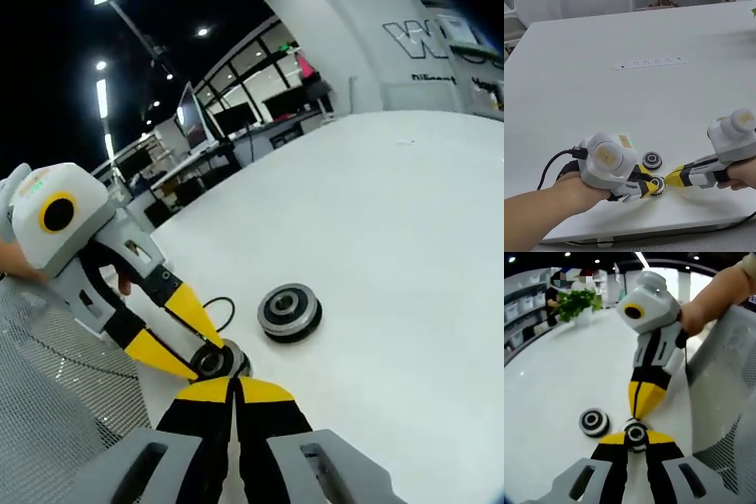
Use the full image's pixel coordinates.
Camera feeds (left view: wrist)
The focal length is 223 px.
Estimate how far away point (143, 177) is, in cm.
315.0
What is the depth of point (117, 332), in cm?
12.2
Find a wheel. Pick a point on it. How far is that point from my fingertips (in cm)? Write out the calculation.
Where the fingertips would meet: at (240, 368), depth ≈ 12.5 cm
Wheel: at (290, 310), depth ≈ 13.6 cm
Ahead = object depth − fingertip depth = 13.6 − 12.5 = 1.1 cm
Right of the fingertips ≈ 3.1 cm
Down from the fingertips ≈ -3.3 cm
Total distance = √(ahead² + right² + down²) = √(1.1² + 3.1² + (-3.3)²) = 4.7 cm
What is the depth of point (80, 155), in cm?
310.9
